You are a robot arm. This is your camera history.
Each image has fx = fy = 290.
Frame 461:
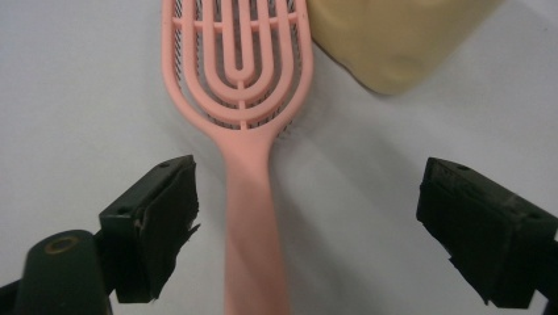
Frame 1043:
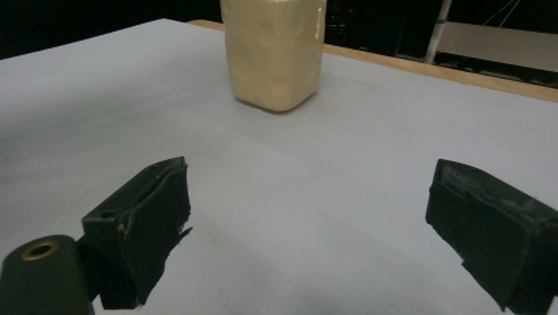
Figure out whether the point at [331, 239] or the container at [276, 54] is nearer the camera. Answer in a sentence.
Comparing how far the container at [276, 54] and the point at [331, 239] are from the camera, the nearer is the point at [331, 239].
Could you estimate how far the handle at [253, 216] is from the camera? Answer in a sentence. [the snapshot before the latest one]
From where the picture was taken, the handle at [253, 216] is about 0.127 meters away.
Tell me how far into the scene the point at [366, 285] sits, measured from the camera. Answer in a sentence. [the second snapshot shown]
The estimated depth of the point at [366, 285] from the camera is 0.162 meters.
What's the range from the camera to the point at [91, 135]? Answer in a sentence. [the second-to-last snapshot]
From the lens, the point at [91, 135] is about 0.161 meters away.
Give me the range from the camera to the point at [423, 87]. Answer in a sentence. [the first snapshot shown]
From the lens, the point at [423, 87] is about 0.174 meters away.
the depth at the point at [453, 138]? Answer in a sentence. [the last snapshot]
The camera is separated from the point at [453, 138] by 0.266 meters.
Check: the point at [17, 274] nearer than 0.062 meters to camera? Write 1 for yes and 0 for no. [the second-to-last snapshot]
0
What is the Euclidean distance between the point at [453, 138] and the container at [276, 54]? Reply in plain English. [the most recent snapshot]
Straight-line distance, the point at [453, 138] to the container at [276, 54]: 0.183 meters.
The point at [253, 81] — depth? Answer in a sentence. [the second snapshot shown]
The scene depth at the point at [253, 81] is 0.290 meters.
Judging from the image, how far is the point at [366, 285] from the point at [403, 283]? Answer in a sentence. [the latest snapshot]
The straight-line distance between the point at [366, 285] and the point at [403, 283] is 0.021 meters.
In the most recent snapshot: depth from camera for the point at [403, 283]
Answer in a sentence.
The point at [403, 283] has a depth from the camera of 0.162 meters.
